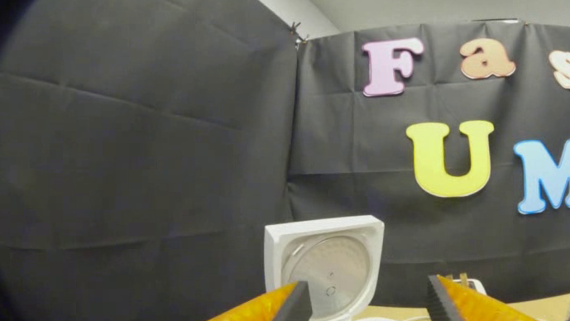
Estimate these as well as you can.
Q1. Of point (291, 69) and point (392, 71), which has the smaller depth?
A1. point (392, 71)

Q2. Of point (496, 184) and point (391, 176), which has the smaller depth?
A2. point (496, 184)

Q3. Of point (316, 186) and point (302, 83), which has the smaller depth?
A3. point (316, 186)

